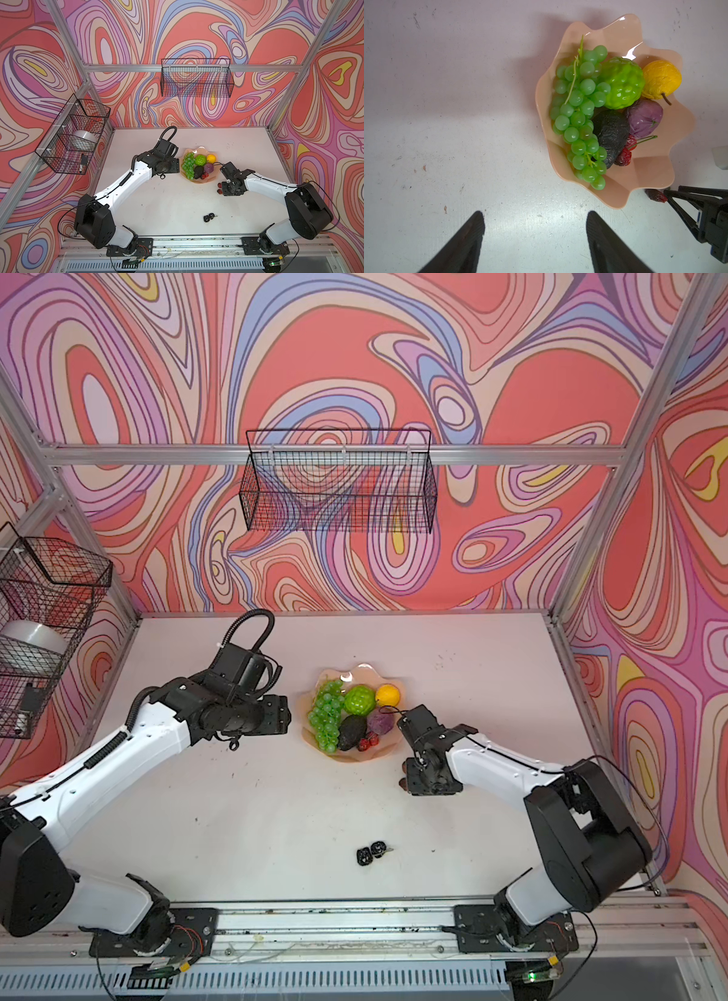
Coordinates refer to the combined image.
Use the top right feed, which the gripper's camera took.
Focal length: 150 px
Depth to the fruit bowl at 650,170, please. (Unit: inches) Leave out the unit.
10.1
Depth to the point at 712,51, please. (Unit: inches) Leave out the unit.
14.7
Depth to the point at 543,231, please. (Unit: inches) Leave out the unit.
10.1
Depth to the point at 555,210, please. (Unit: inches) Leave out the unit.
10.3
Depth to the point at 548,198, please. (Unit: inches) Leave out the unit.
10.2
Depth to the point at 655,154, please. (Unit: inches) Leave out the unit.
10.5
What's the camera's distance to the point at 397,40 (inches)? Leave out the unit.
7.8
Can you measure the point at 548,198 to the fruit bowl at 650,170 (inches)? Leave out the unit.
6.6
